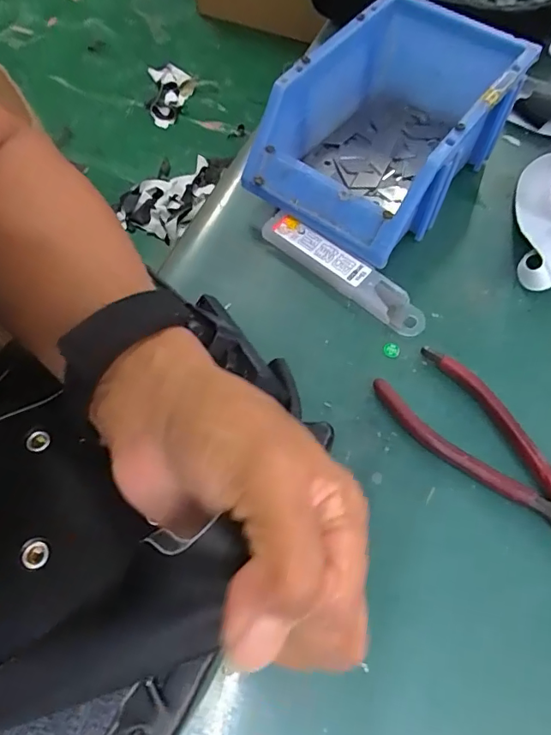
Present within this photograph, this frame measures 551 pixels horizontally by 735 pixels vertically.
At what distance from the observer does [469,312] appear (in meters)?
0.326

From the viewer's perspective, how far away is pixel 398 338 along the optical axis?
31.9 cm

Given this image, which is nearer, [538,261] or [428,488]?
[428,488]

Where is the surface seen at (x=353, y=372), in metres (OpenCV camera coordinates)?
(0.048, 0.003, 0.309)

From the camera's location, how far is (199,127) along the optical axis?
141.6 cm

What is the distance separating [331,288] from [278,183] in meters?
0.079

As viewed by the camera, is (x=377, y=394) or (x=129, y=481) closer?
(x=129, y=481)

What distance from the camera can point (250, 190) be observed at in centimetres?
34.8

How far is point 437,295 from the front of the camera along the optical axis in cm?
33.1

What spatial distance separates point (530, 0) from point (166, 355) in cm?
43.5

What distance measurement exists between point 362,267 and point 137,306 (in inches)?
6.73

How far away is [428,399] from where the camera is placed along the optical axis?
0.302 meters

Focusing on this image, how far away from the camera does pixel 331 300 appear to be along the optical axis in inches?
13.09

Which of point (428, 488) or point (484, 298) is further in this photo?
point (484, 298)

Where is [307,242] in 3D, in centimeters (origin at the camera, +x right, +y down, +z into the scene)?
(2.2, -8.7, 34.1)

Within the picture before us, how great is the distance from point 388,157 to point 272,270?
0.434ft

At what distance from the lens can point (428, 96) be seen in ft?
1.287

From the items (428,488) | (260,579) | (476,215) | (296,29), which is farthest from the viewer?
(296,29)

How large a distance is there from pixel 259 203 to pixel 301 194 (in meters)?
0.036

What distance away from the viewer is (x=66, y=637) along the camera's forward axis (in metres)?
0.155

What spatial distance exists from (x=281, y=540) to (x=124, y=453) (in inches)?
2.94

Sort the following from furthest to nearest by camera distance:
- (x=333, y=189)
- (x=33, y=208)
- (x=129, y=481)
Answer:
(x=333, y=189) → (x=33, y=208) → (x=129, y=481)

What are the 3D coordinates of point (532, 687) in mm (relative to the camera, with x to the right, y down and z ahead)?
(121, 150, 237)
